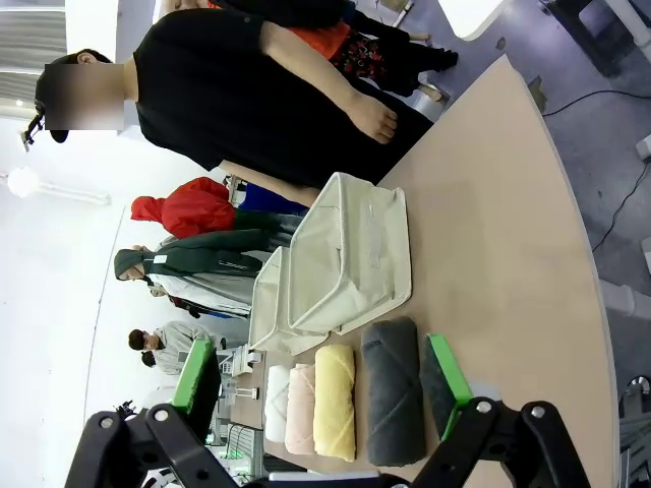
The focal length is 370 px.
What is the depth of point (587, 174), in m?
1.09
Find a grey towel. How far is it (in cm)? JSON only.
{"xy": [390, 343], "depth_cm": 50.8}
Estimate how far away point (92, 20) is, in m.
2.10
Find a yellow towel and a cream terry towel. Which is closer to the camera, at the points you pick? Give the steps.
Yellow towel: at (336, 360), depth ≈ 67.9 cm
Cream terry towel: at (299, 434), depth ≈ 76.4 cm
Comparison: 67.9 < 76.4
Closer to the camera: yellow towel
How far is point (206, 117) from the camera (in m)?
0.79
